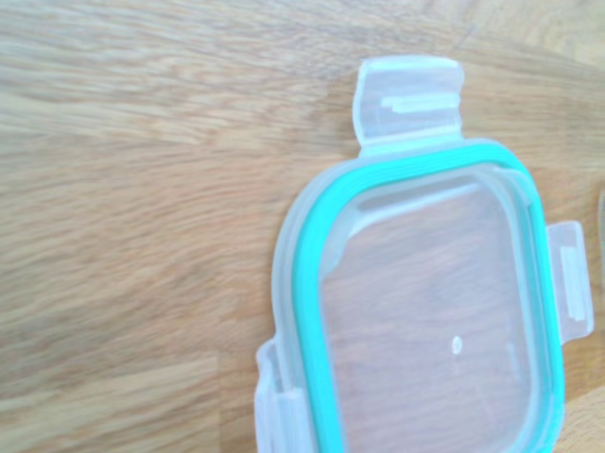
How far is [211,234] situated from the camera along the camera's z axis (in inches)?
5.34

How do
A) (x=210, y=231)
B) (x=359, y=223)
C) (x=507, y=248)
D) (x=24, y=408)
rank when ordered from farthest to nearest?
(x=507, y=248) → (x=359, y=223) → (x=210, y=231) → (x=24, y=408)

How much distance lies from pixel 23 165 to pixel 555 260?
0.21 meters

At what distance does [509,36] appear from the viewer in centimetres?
22.7

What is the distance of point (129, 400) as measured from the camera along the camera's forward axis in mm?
122

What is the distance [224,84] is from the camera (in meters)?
0.14

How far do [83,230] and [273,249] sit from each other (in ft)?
0.16

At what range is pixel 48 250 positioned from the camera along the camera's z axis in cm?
11.2

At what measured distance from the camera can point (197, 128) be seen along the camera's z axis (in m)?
0.13

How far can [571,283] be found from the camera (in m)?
0.25

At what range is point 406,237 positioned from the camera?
0.18m

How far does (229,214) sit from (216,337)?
30mm

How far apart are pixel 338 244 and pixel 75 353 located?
76 millimetres

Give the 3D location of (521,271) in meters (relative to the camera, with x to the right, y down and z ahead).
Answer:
(0.083, 0.016, 0.225)

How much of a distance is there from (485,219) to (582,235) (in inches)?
3.12

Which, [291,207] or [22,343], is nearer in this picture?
[22,343]

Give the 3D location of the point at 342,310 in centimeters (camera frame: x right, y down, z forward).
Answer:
(0.9, 2.3, 16.2)

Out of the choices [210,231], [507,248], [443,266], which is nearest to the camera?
[210,231]

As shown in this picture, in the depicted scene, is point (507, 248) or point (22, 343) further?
point (507, 248)

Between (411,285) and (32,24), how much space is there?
126 mm

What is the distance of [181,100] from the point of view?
13.2 centimetres

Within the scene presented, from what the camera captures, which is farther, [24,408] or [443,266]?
[443,266]

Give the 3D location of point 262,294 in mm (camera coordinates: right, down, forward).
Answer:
(-12, 17, 144)
